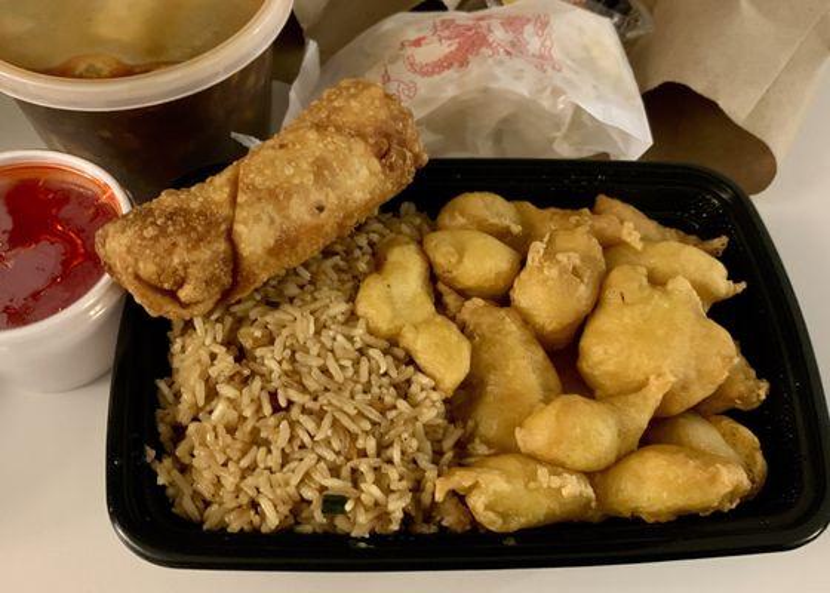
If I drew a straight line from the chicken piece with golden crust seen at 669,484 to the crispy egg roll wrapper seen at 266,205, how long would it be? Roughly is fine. approx. 0.15 m
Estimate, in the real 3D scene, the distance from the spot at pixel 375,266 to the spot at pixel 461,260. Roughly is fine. approx. 0.03 m
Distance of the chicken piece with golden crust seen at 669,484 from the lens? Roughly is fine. approx. 0.41 m
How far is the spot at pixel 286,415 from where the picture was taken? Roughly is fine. approx. 0.42 m
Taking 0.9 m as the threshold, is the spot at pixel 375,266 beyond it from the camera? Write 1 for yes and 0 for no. 0
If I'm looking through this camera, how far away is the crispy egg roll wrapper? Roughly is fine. approx. 0.42 m
